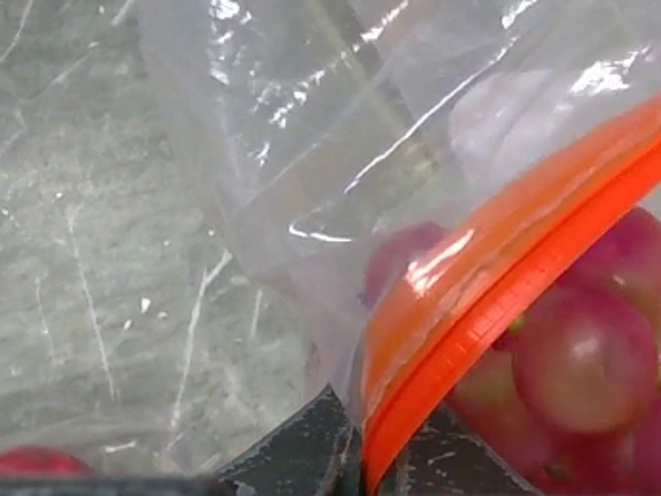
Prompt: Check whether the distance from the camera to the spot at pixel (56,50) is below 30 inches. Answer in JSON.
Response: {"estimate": true}

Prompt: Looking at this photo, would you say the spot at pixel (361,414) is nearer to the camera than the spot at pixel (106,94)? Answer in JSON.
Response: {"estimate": true}

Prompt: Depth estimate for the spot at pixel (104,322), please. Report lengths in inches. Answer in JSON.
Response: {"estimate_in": 15.4}

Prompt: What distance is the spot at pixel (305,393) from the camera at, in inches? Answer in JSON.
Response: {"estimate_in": 15.3}

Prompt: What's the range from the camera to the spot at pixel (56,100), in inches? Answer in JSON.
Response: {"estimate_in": 16.2}

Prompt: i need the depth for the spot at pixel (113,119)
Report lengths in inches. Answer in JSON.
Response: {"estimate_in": 16.2}

